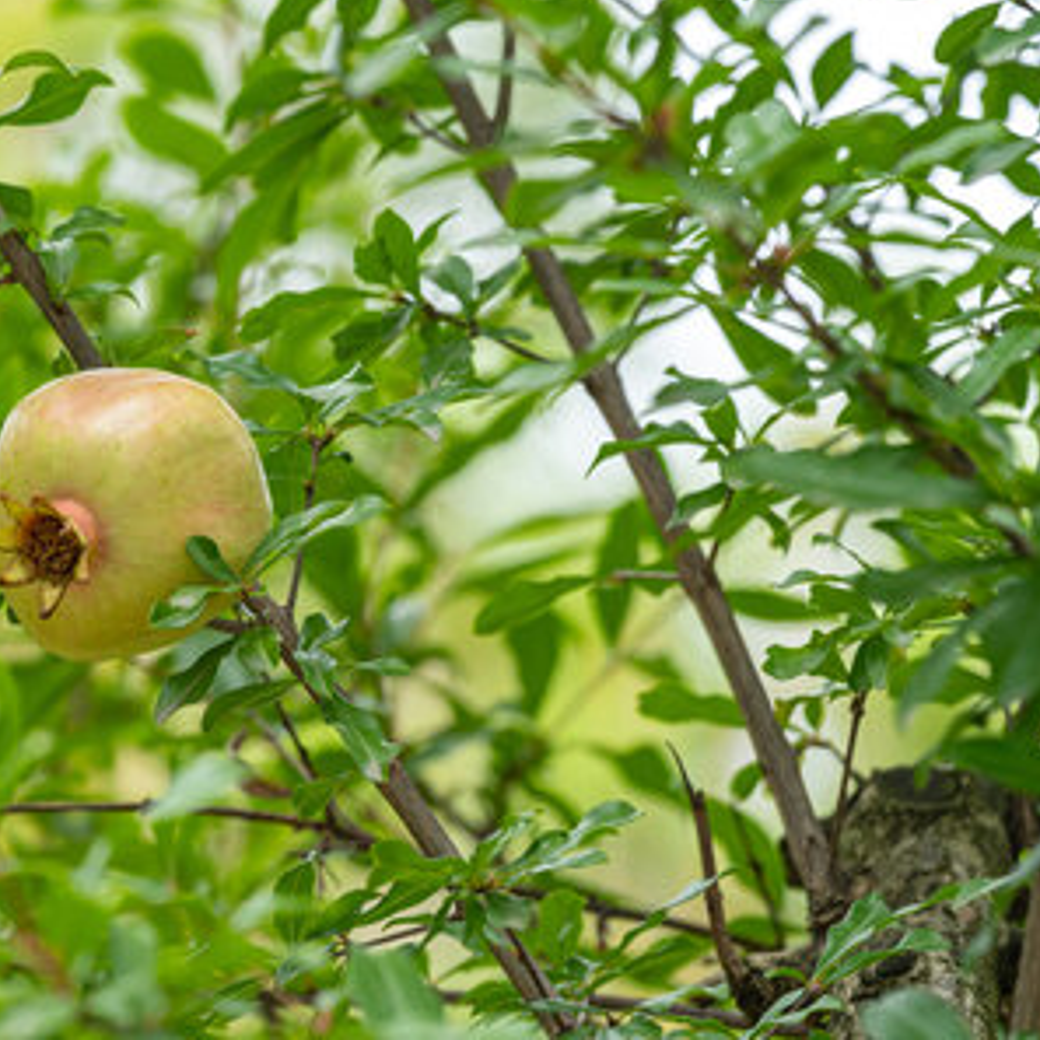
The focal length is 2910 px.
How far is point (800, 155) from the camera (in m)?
0.614
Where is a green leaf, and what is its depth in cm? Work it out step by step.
Location: (856, 477)
Edge pixels: (726, 463), (982, 495)
Span in the image = √((982 - 726)² + (495 - 463)²) = 258 px
Actual span ≈ 5.3 cm
Distance from the camera = focal length · actual span / span in the image = 2910 · 5.3 / 258 = 59.8 cm
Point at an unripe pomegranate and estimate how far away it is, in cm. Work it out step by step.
Location: (113, 505)
Edge pixels: (12, 604), (222, 397)
Span in the image = √((222 - 12)² + (604 - 397)²) = 295 px
Actual span ≈ 7.6 cm
Distance from the camera = focal length · actual span / span in the image = 2910 · 7.6 / 295 = 75.0 cm
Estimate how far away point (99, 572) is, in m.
0.758
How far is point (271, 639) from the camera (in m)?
0.749
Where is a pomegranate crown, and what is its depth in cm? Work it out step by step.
Location: (40, 551)
Edge pixels: (1, 495), (68, 586)
Span in the image = √((68 - 1)² + (586 - 495)²) = 113 px
Actual span ≈ 3.0 cm
Distance from the camera = focal length · actual span / span in the image = 2910 · 3.0 / 113 = 77.3 cm
